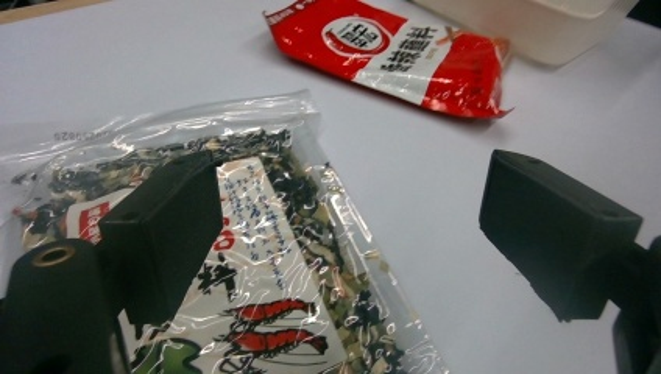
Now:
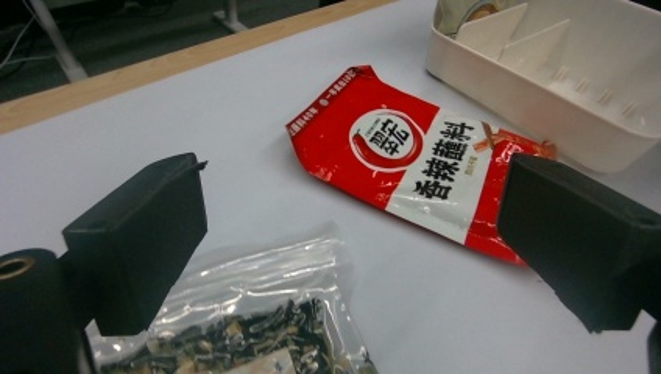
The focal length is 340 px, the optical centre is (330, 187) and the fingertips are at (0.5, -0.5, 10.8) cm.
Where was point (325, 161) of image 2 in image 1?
[299, 45]
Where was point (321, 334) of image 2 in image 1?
[289, 152]
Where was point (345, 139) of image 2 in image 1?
[318, 34]
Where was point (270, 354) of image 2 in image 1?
[244, 159]
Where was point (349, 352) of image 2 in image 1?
[314, 163]
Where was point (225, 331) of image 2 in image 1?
[204, 145]
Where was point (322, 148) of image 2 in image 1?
[297, 36]
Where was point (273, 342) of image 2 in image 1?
[247, 154]
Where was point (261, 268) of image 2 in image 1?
[237, 111]
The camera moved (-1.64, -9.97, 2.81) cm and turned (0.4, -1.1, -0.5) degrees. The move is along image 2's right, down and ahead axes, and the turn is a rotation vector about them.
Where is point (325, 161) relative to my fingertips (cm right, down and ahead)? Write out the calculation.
Match in image 1: (299, 45)
Lens distortion: small
Corrected for the turn = (299, 45) rotated by (-0.4, 1.1, 0.5) degrees = (307, 48)
Shift in y = 48 - 161 = -113 px
Pixels from centre = 48 - 187 = -139 px
Depth = (focal length × move down - pixels from centre × move ahead) / shift = (340 × (-9.97) - (-139) × 2.81) / (-113) = (-3389.8 - (-390.59)) / (-113) = -2999.21 / (-113) = 26.5 cm
Right of the camera = (x - centre x) × depth / focal length = (325 - 330) × 26.5 / 340 = -0.4 cm
Down from the camera = (y - centre y) × depth / focal length = (161 - 187) × 26.5 / 340 = -2.0 cm
From the fingertips = (right, down, depth) - fingertips = (-0.4, -2.0, 26.5) - (0.5, -0.5, 10.8) = (-0.9, -1.5, 15.7) cm
If I closed now, would that point be between the fingertips? no
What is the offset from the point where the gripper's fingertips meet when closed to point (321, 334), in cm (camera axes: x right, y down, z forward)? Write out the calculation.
Match in image 1: (289, 152)
Lens distortion: small
Corrected for the turn = (289, 152) rotated by (-0.4, 1.1, 0.5) degrees = (296, 154)
Shift in y = 154 - 334 = -180 px
Pixels from centre = 154 - 187 = -33 px
Depth = (focal length × move down - pixels from centre × move ahead) / shift = (340 × (-9.97) - (-33) × 2.81) / (-180) = (-3389.8 - (-92.73)) / (-180) = -3297.07 / (-180) = 18.3 cm
Right of the camera = (x - centre x) × depth / focal length = (321 - 330) × 18.3 / 340 = -0.5 cm
Down from the camera = (y - centre y) × depth / focal length = (334 - 187) × 18.3 / 340 = 7.9 cm
From the fingertips = (right, down, depth) - fingertips = (-0.5, 7.9, 18.3) - (0.5, -0.5, 10.8) = (-1.0, 8.4, 7.5) cm
If I closed now, would that point be between the fingertips? no
